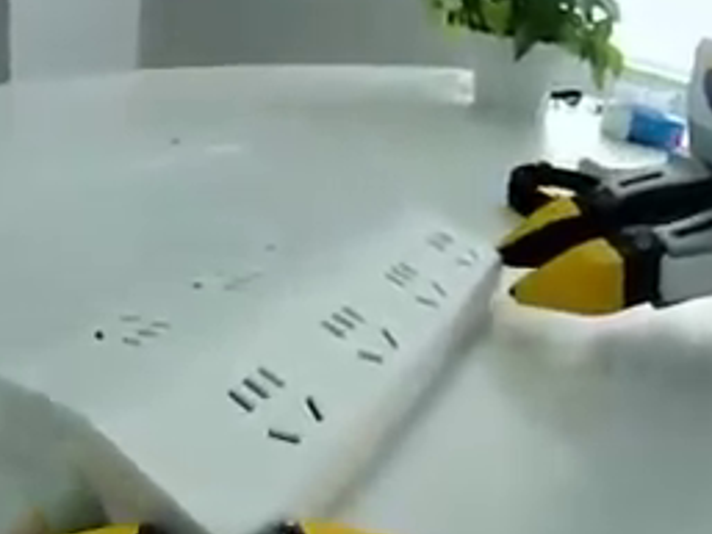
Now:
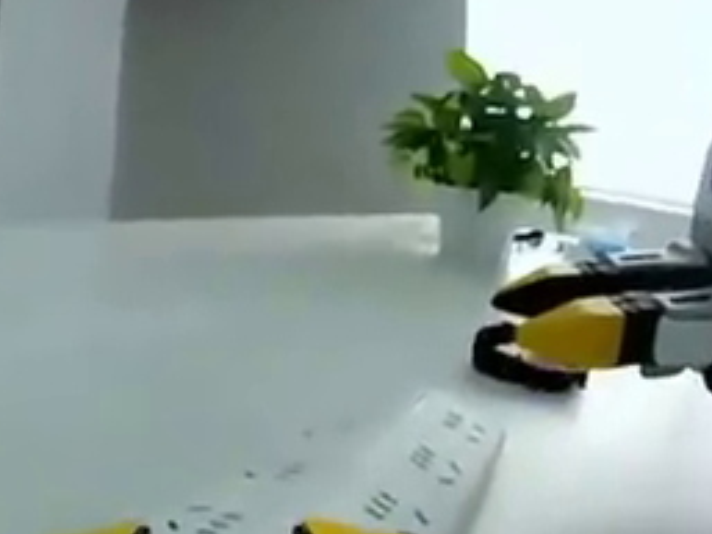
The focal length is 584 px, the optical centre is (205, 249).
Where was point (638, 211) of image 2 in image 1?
[672, 83]
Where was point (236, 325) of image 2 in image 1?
[255, 158]
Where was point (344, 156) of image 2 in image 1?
[380, 9]
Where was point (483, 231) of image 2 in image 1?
[519, 82]
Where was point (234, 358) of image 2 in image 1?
[249, 188]
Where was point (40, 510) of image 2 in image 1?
[19, 345]
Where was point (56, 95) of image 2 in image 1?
out of view
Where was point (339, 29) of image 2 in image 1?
out of view
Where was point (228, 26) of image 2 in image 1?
out of view
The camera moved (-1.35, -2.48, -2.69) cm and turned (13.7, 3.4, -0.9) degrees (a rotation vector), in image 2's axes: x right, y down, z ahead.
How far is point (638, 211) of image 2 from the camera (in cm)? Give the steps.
Match in image 1: (672, 83)
Lens distortion: too large to triangulate
Depth ≈ 164.9 cm
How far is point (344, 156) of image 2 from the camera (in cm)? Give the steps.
Match in image 1: (380, 9)
Lens distortion: too large to triangulate
Depth ≈ 260.0 cm
